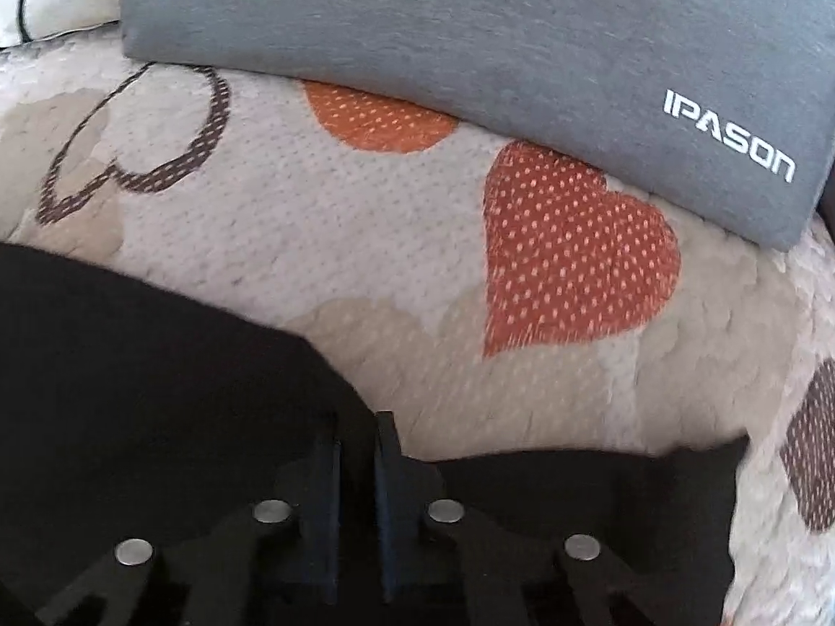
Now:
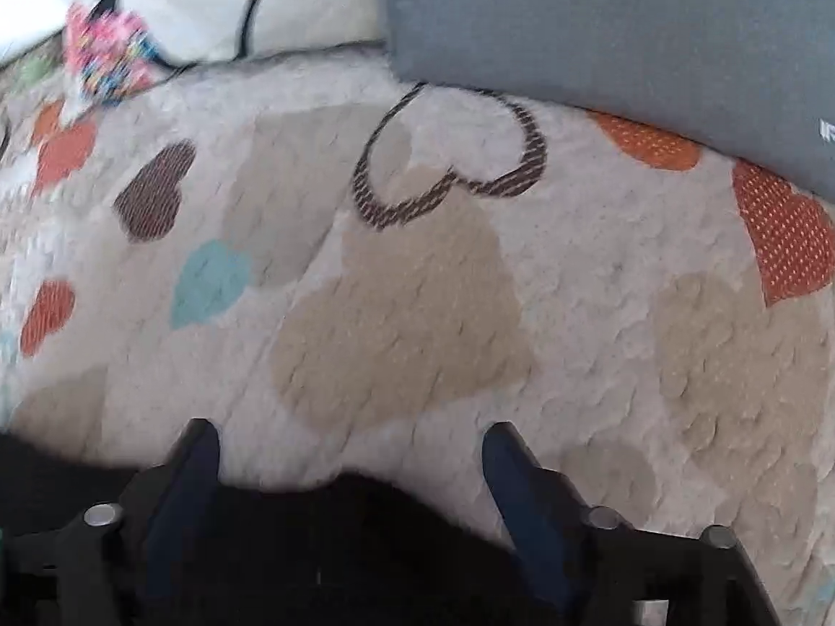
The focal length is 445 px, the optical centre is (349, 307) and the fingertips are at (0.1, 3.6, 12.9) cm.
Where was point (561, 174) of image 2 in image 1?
[226, 162]
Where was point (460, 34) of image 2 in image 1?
[183, 4]
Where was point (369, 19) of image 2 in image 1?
out of view
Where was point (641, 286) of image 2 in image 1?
[260, 310]
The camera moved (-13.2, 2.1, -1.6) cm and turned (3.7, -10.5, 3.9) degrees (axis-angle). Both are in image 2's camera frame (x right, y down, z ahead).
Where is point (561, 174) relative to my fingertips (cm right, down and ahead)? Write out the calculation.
Match in image 1: (226, 162)
Lens distortion: too large to triangulate
Estimated depth ≈ 20.3 cm
Right of the camera ≈ 10.9 cm
Down from the camera ≈ -6.8 cm
Offset = (right, down, depth) - fingertips = (10.9, -6.8, 20.3) - (0.1, 3.6, 12.9) = (10.8, -10.4, 7.4) cm
Between the fingers? no
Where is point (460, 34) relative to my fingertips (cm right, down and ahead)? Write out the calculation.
Match in image 1: (183, 4)
Lens distortion: too large to triangulate
Estimated depth ≈ 22.0 cm
Right of the camera ≈ 6.5 cm
Down from the camera ≈ -16.1 cm
Offset = (right, down, depth) - fingertips = (6.5, -16.1, 22.0) - (0.1, 3.6, 12.9) = (6.4, -19.7, 9.1) cm
Between the fingers? no
